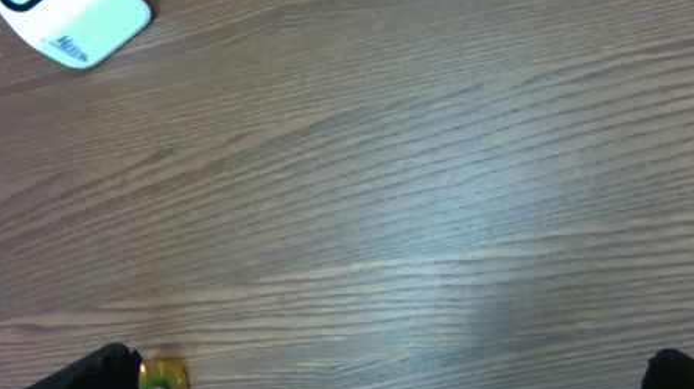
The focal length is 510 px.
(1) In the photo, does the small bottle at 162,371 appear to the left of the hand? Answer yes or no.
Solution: yes
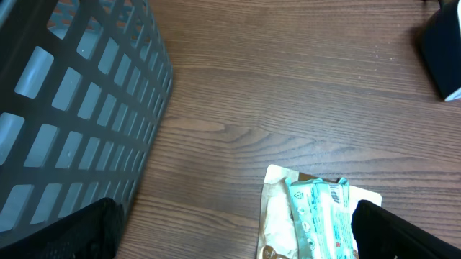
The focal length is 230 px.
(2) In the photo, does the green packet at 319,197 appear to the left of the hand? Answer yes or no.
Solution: no
